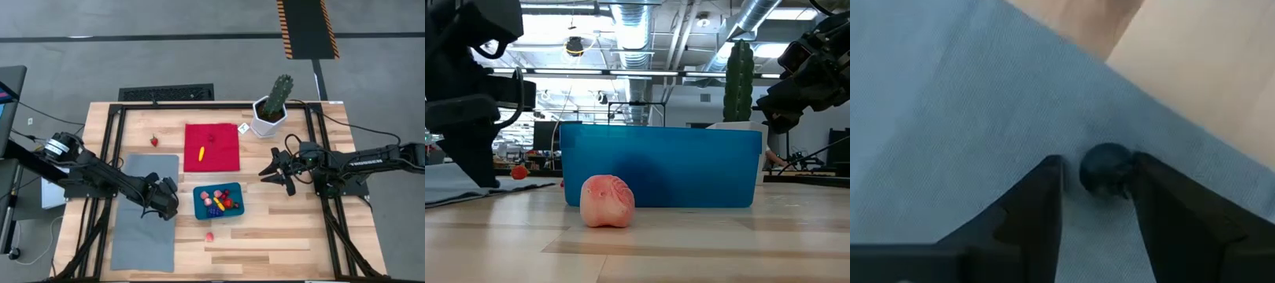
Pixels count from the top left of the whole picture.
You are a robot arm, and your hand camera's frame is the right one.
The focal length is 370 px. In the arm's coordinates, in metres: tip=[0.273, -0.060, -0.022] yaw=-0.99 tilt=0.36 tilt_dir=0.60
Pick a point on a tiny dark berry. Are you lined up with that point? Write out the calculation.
Tiny dark berry: at (1104, 169)
Going straight down, the gripper lands at: (1096, 170)
Gap right in the picture ≈ 0.002 m
Gap up in the picture ≈ 0.003 m
Picture right, in the arm's axes = (cos(yaw), sin(yaw)) = (cos(-0.99), sin(-0.99)) = (0.549, -0.836)
Picture up, in the arm's axes = (-sin(yaw), cos(yaw)) = (0.836, 0.549)
Move = gap right · picture right + gap up · picture up = 0.002 · (0.549, -0.836) + 0.003 · (0.836, 0.549) = (0.004, 0.000) m
Goal = tip + move = (0.273, -0.060) + (0.004, 0.000) = (0.277, -0.060) m
Length of the move = √(0.004² + 0.000²) = 0.004 m
Lined up (within 0.02 m)? 0.004 < 0.02, so yes
